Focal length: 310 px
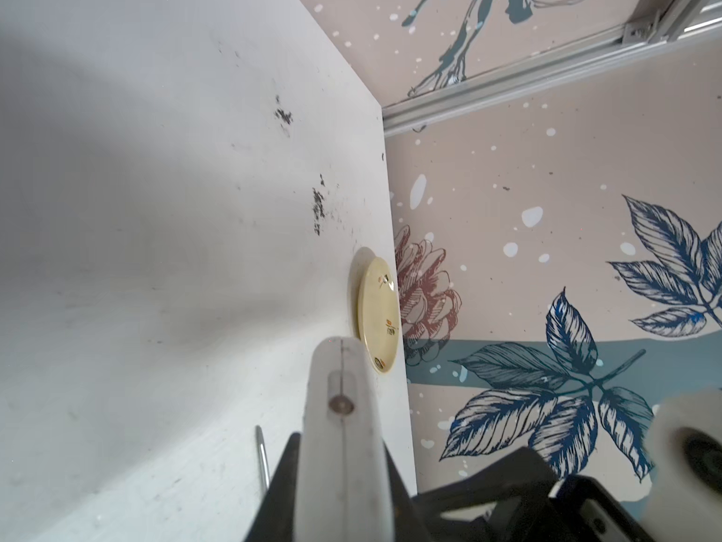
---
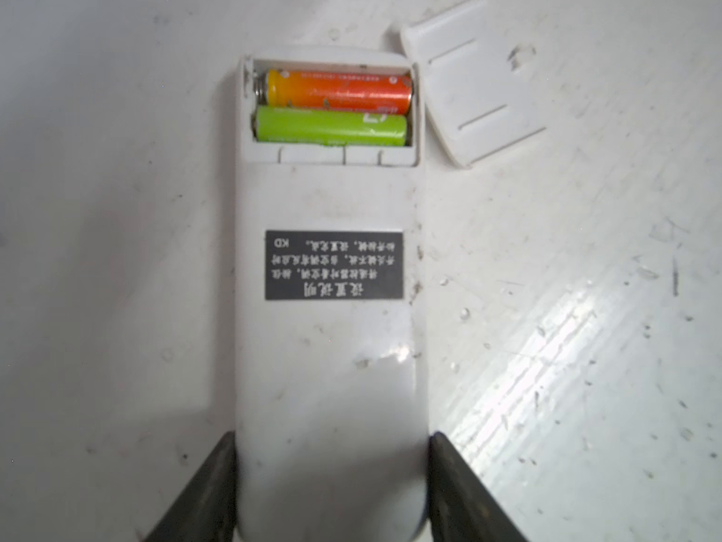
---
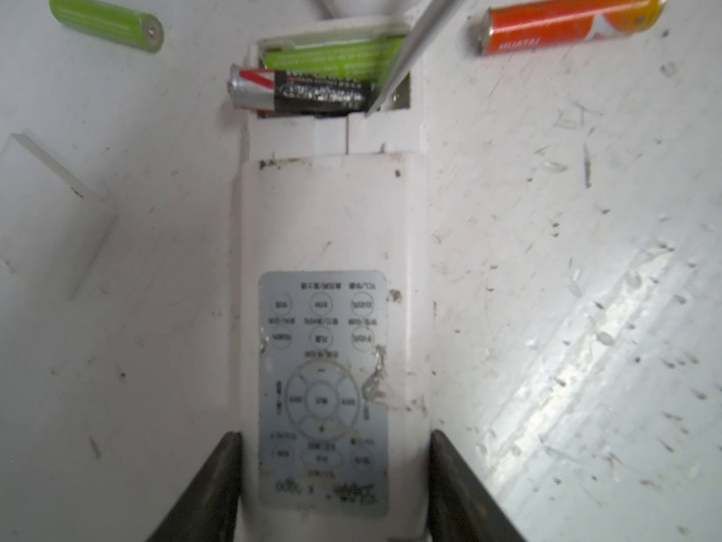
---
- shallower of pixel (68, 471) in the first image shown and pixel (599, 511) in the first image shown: Pixel (68, 471) in the first image shown.
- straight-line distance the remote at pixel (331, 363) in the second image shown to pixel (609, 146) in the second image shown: 0.107 metres.
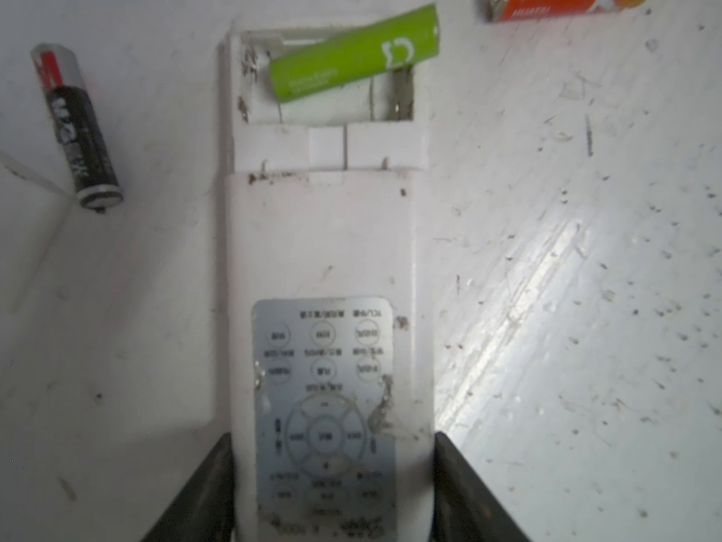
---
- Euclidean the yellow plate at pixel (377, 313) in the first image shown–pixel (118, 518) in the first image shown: 0.367 metres.
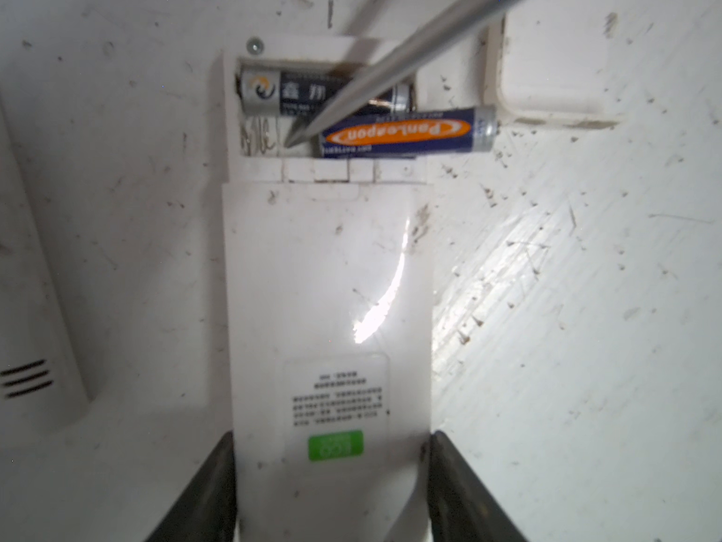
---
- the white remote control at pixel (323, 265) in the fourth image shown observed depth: 0.079 metres.
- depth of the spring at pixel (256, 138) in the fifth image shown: 0.081 metres.
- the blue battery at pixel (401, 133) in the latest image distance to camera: 0.077 metres.
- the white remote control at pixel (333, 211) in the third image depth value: 0.084 metres.
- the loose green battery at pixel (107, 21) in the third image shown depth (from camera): 0.102 metres.
